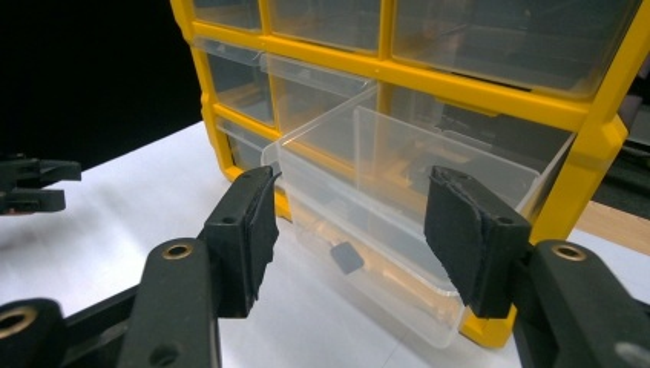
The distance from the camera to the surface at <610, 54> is 14 cm.
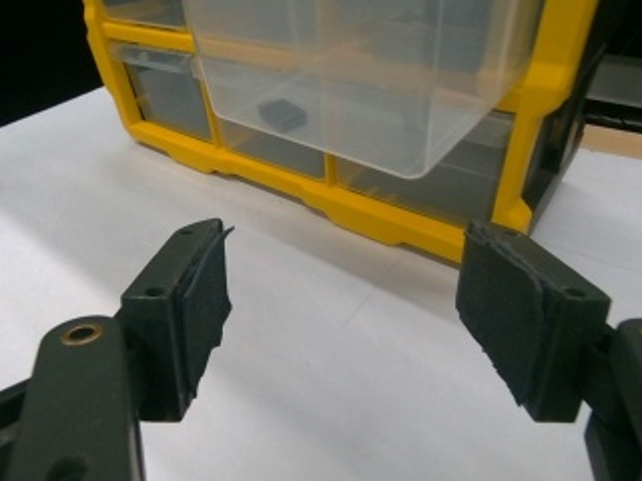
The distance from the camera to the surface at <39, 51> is 95 cm.
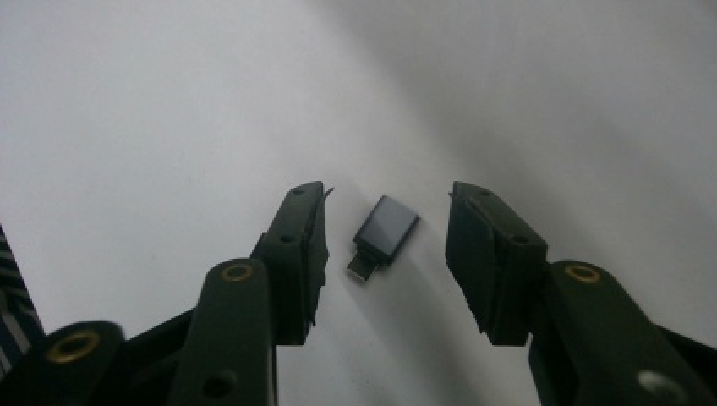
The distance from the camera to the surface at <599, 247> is 11 cm.
